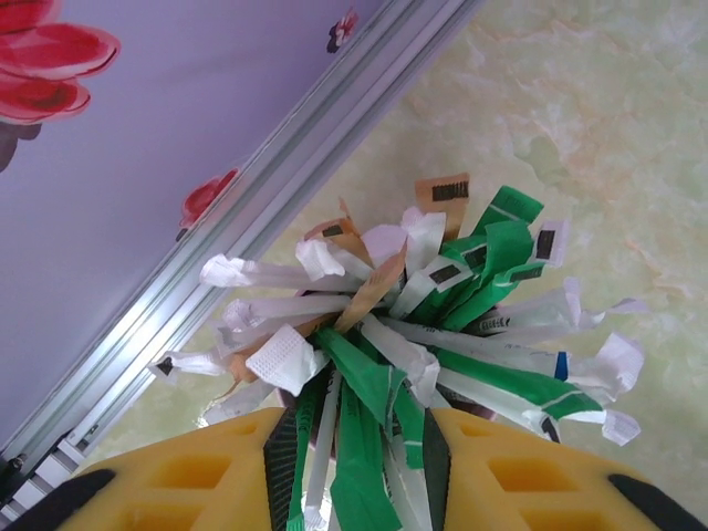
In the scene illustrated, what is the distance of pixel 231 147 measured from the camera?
33.4 centimetres

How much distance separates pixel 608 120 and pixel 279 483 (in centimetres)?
36.7

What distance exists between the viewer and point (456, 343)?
178mm

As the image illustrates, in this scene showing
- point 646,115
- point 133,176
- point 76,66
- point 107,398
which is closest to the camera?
point 76,66

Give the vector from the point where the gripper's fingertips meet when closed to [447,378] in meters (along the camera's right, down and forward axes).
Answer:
(0.036, 0.016, 0.078)

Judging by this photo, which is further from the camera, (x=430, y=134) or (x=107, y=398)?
(x=107, y=398)

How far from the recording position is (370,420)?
0.12 metres

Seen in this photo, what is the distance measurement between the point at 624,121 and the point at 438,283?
29.7cm

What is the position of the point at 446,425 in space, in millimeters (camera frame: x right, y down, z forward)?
(17, 30, 82)

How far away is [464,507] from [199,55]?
0.755 feet

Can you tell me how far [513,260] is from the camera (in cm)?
12.7

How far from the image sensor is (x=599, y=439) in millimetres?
351

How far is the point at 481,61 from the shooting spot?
33.7 cm

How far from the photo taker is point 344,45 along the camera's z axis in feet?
1.22

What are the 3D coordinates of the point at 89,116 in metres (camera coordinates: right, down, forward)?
(-0.116, -0.065, 0.189)

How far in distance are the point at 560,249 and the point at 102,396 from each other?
15.40 inches

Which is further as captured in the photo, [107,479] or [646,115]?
[646,115]

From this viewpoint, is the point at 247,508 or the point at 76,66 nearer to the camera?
the point at 247,508

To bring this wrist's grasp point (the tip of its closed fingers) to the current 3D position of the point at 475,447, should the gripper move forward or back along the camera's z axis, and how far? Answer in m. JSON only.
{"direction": "back", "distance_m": 0.024}

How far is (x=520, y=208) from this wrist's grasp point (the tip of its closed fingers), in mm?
78

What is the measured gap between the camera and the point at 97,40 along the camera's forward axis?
0.16 metres

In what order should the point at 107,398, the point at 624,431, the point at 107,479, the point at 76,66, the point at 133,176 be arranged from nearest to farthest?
1. the point at 107,479
2. the point at 624,431
3. the point at 76,66
4. the point at 133,176
5. the point at 107,398

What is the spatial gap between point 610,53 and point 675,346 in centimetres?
23.9

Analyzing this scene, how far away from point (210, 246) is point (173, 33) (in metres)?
0.21

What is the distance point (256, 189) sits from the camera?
0.38 meters

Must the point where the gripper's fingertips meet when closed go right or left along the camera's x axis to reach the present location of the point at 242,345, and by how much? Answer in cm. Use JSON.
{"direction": "left", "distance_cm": 3.4}

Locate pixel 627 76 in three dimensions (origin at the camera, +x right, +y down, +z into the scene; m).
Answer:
(0.214, -0.147, 0.337)
